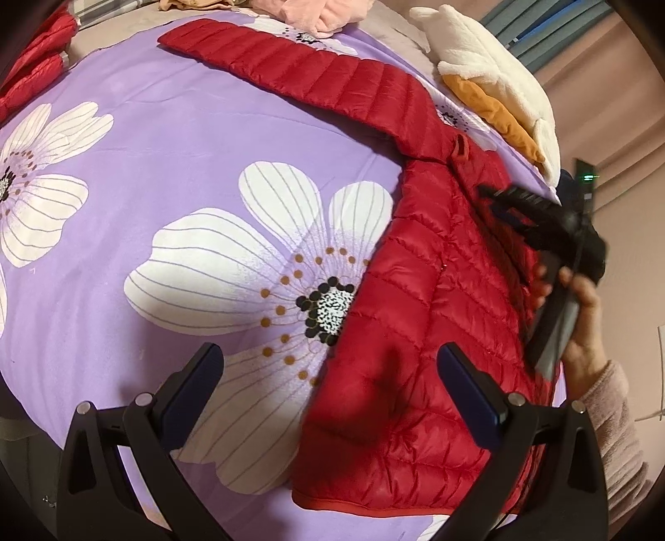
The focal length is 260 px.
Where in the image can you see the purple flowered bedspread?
x=166, y=186
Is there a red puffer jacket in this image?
Yes.
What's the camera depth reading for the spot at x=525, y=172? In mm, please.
440
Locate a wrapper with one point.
Not visible.
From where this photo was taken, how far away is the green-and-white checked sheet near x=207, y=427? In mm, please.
No green-and-white checked sheet in view.
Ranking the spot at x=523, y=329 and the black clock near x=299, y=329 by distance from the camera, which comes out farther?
Can't see any black clock.
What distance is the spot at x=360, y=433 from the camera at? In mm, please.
116
